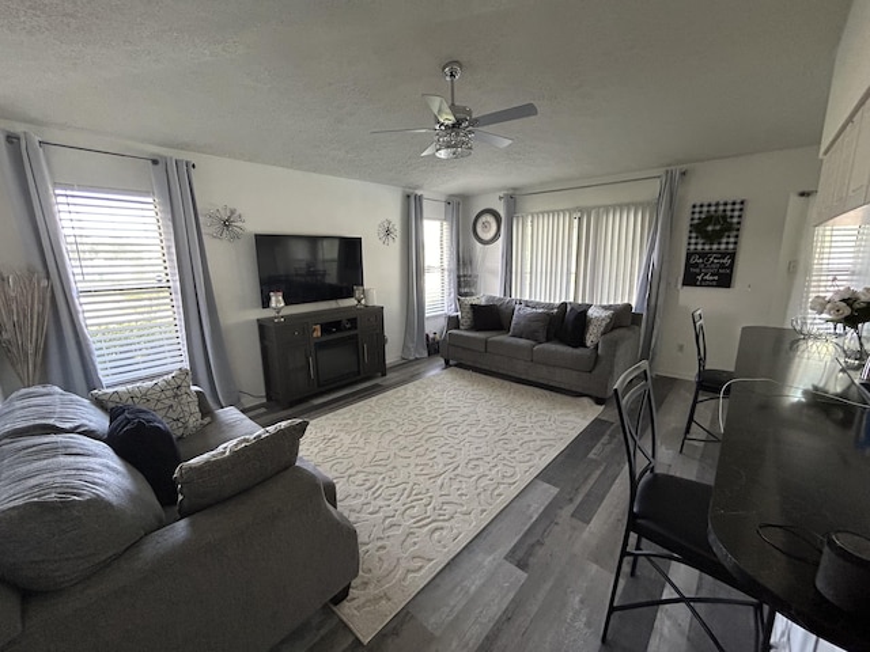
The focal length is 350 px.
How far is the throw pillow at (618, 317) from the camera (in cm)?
379.9
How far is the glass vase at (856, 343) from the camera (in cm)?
193.1
